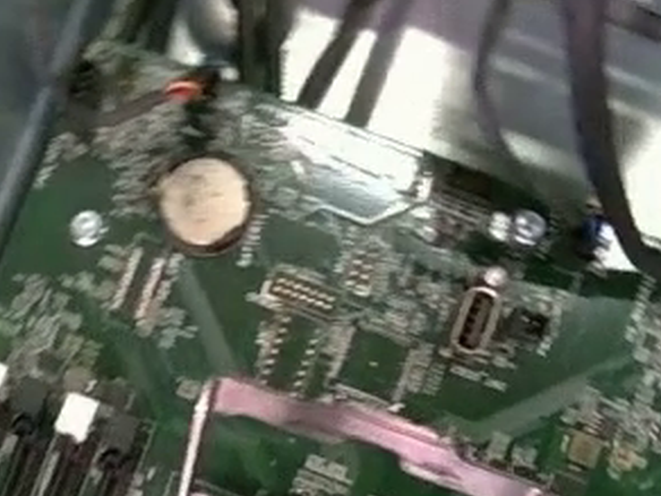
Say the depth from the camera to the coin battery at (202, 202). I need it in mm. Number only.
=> 204
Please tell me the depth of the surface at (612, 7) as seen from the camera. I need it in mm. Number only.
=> 240
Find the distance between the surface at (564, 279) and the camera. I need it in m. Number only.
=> 0.211
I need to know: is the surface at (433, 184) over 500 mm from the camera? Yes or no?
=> No
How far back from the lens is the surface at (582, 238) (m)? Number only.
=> 0.198
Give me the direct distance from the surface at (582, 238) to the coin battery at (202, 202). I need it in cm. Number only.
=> 8.4
